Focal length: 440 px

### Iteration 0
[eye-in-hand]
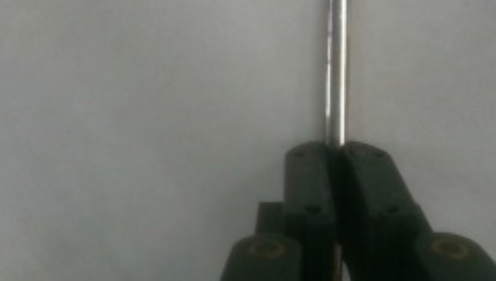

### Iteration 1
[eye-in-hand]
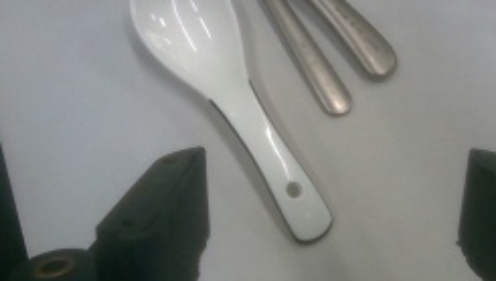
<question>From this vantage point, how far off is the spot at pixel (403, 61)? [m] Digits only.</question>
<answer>0.195</answer>
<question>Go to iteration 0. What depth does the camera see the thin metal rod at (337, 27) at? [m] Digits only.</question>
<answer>0.102</answer>
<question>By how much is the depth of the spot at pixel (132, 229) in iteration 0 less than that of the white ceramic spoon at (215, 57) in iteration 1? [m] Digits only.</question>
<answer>0.078</answer>
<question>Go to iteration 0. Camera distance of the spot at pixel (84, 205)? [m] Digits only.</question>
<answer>0.117</answer>
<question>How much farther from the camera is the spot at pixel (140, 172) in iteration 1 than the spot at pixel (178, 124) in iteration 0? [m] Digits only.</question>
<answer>0.073</answer>
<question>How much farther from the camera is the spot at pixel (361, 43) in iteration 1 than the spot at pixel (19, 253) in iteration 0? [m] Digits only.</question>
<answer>0.078</answer>
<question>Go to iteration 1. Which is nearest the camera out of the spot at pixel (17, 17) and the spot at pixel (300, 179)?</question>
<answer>spot at pixel (300, 179)</answer>
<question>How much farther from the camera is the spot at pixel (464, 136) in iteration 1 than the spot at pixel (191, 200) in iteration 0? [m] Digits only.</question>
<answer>0.065</answer>
